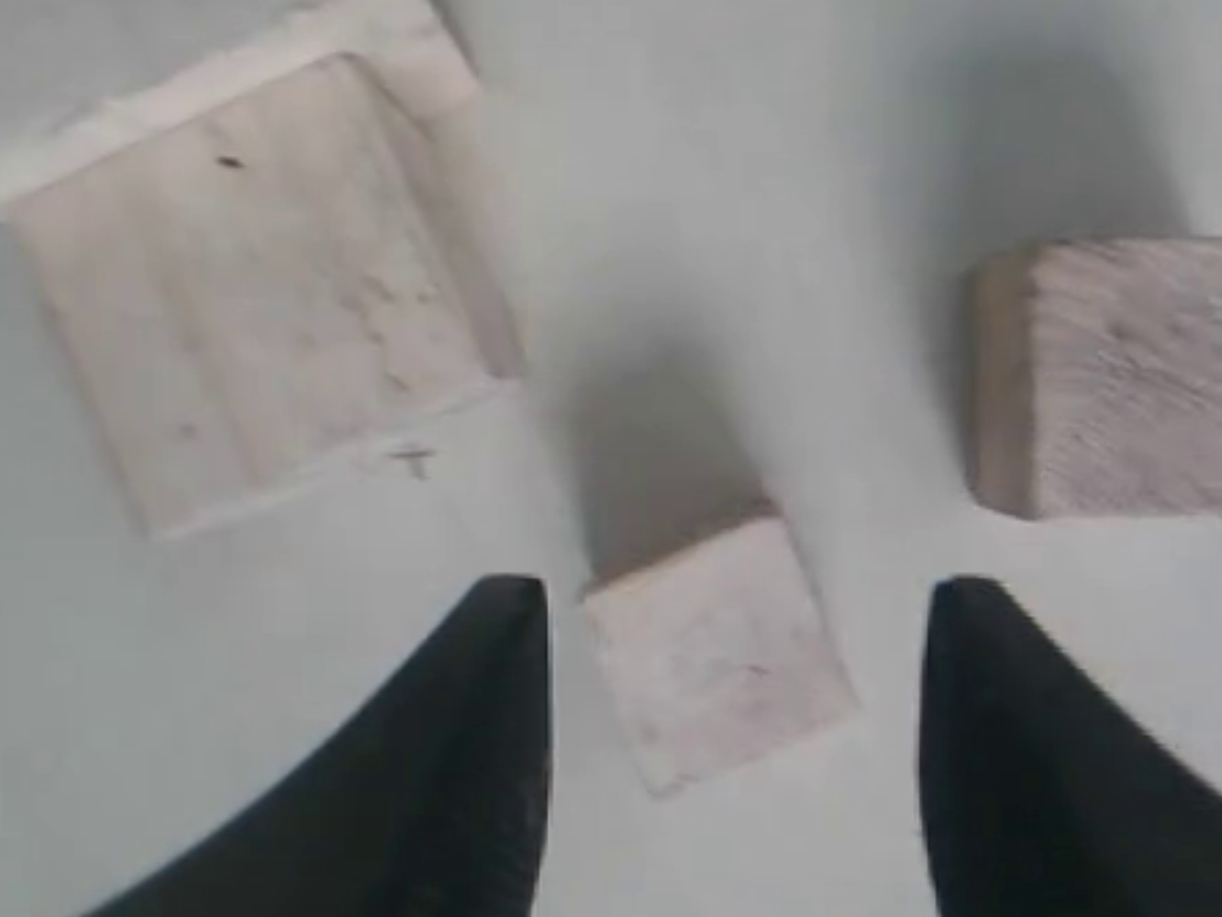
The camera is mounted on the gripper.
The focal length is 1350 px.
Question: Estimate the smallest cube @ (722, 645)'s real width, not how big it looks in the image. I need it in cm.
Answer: 3.8 cm

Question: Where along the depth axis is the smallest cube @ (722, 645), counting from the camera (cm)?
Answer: 23.6 cm

